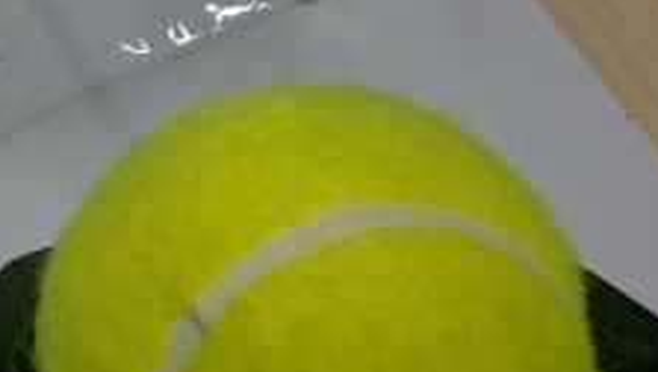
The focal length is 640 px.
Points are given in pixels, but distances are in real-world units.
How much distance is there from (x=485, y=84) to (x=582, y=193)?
7.0 cm

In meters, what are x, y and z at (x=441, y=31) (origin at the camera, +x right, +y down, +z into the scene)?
(0.055, -0.078, 0.347)

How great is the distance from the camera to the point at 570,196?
1.064 ft

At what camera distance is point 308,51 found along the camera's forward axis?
1.072ft

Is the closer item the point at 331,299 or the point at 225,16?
the point at 331,299

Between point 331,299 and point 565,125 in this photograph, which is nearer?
point 331,299

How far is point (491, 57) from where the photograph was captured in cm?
34.7

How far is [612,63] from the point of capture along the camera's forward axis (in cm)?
38.6

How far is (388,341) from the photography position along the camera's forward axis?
0.056 metres

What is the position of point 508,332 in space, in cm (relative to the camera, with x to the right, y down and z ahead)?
(1.7, 1.4, 6.2)

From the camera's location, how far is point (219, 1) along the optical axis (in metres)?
0.328

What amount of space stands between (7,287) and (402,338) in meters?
0.053

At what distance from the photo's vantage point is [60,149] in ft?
0.922

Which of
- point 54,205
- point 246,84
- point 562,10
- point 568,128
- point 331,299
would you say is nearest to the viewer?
point 331,299

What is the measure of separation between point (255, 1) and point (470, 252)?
29.2 cm

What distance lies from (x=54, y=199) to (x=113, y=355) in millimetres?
237

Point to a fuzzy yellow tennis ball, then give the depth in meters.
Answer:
(320,352), 0.054 meters

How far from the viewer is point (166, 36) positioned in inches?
12.40
